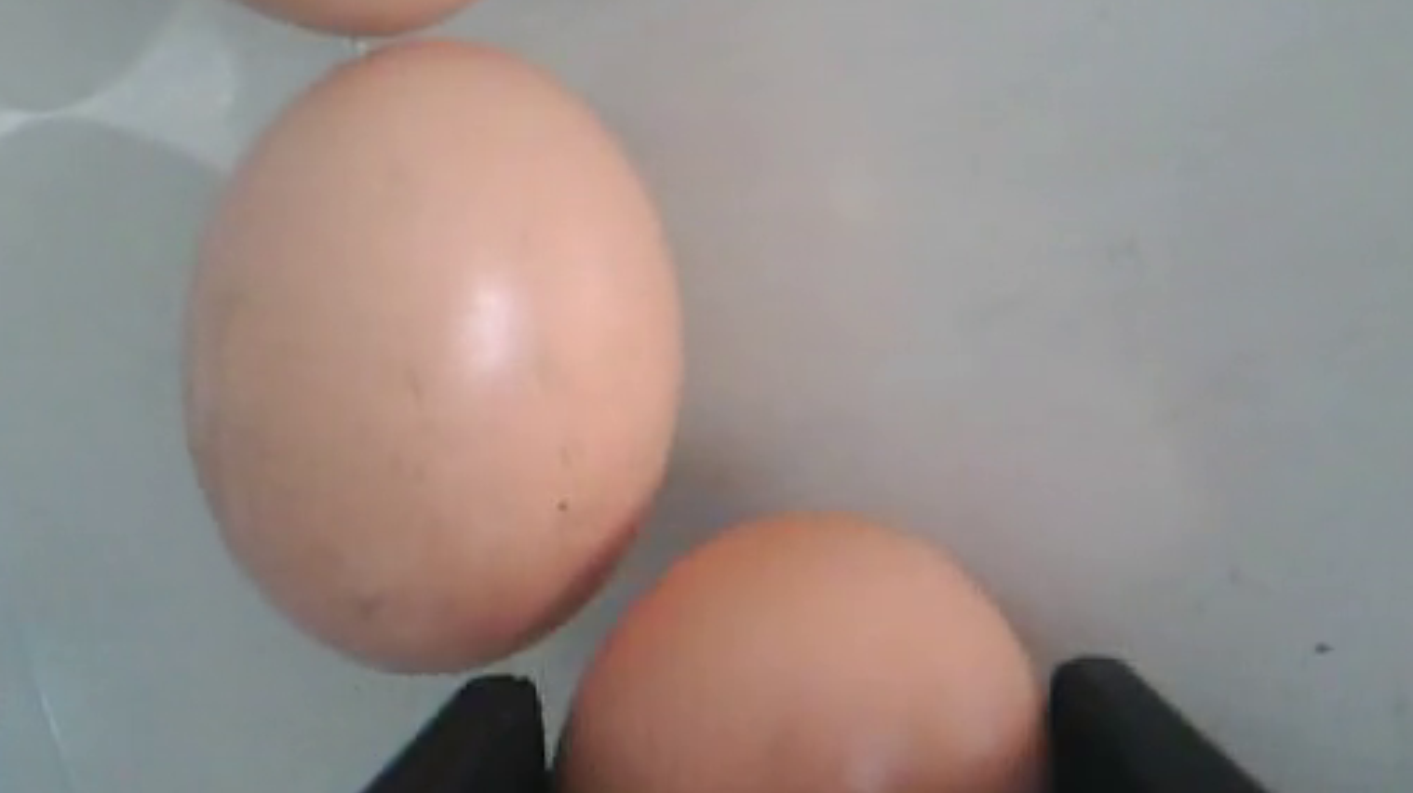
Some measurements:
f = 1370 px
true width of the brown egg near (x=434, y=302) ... 4.1 cm
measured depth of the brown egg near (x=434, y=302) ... 10.4 cm
